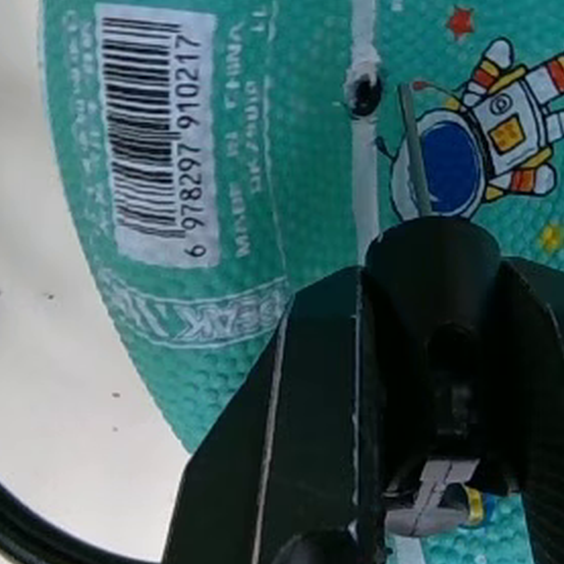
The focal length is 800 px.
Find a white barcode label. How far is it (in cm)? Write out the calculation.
Location: (155, 51)
Edge pixels: (155, 10), (160, 266)
Size in the image = sqrt((160 - 155)**2 + (266 - 10)**2) = 256 px
Physical size ~ 3.1 cm
Depth = focal length * physical size / size in the image = 800 * 3.1 / 256 = 9.7 cm
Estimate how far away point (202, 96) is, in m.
0.095
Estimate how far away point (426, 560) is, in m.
0.102
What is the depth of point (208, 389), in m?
0.103
